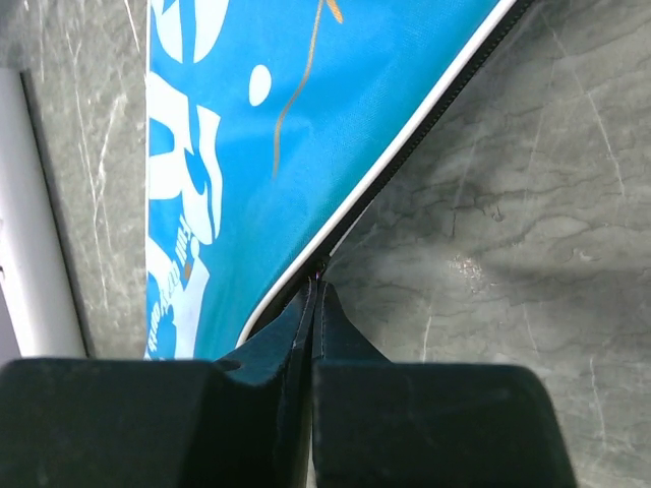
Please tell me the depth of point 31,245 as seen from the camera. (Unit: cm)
44 centimetres
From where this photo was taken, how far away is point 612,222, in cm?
13 centimetres
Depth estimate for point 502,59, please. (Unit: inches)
6 inches
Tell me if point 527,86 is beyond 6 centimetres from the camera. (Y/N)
Y
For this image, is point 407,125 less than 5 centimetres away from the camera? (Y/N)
N
